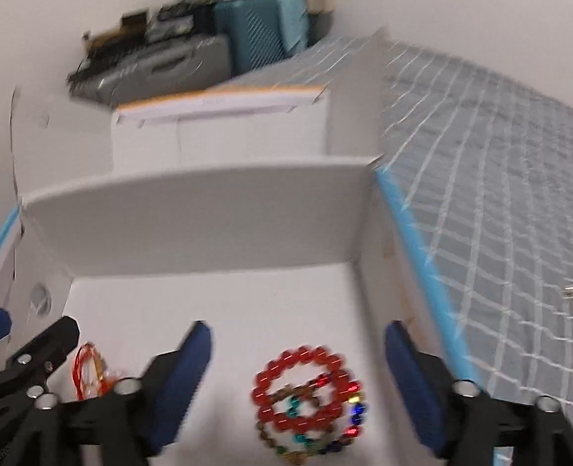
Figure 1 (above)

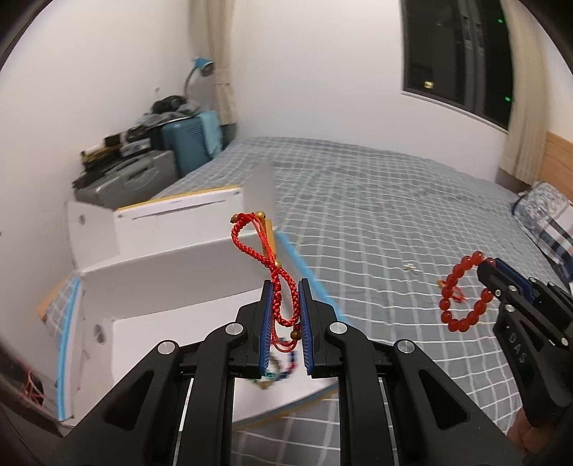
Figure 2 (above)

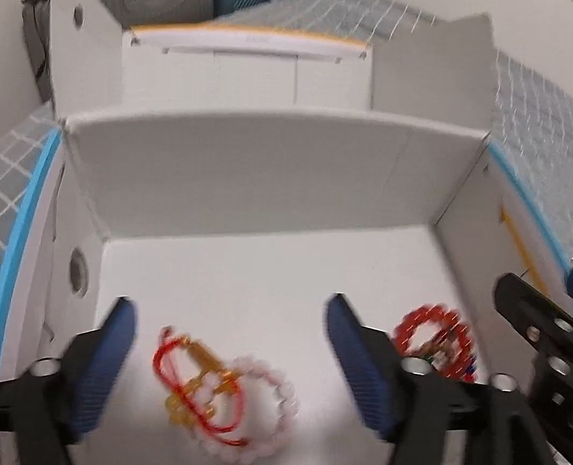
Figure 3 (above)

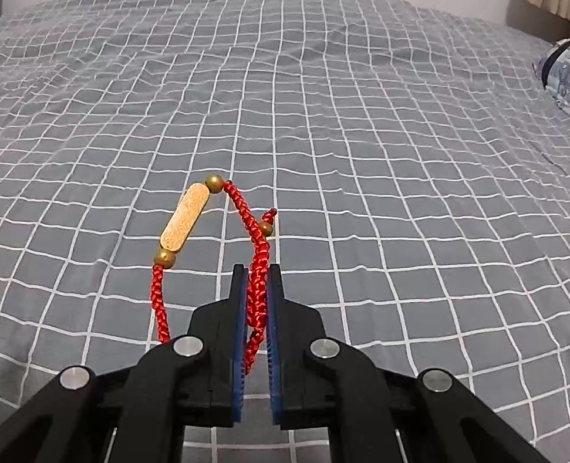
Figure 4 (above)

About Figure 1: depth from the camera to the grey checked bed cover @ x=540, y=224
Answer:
approximately 354 mm
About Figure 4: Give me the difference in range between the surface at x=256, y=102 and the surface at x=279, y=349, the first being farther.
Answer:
approximately 441 mm
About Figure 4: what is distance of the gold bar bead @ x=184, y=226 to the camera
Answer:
approximately 131 mm
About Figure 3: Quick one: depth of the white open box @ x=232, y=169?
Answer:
approximately 225 mm
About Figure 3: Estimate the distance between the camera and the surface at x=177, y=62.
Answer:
approximately 358 mm
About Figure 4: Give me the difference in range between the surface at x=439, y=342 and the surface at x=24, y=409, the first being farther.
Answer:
approximately 210 mm
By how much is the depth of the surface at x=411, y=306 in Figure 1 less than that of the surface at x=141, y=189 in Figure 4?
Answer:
202 mm
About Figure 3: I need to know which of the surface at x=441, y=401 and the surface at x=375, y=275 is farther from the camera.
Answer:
the surface at x=375, y=275
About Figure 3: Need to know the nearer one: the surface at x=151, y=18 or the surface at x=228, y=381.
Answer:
the surface at x=228, y=381
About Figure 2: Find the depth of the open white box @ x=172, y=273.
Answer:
approximately 300 mm
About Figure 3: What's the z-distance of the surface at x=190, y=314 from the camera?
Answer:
approximately 232 mm
